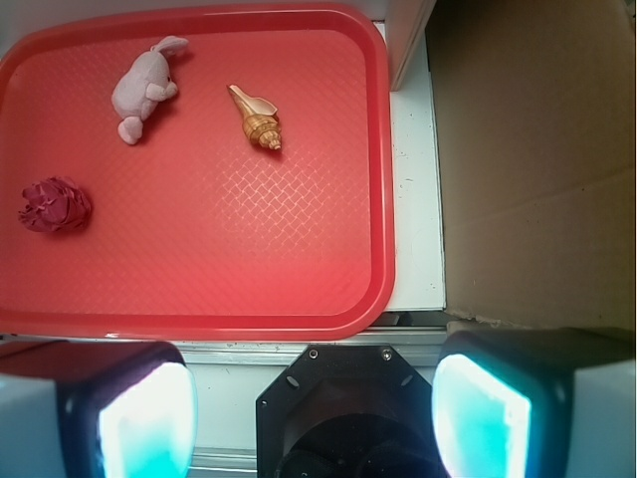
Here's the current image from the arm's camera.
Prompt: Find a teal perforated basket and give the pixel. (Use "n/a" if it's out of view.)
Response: n/a

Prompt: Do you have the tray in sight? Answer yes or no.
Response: yes

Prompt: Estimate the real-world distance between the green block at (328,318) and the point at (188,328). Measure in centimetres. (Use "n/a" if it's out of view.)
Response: n/a

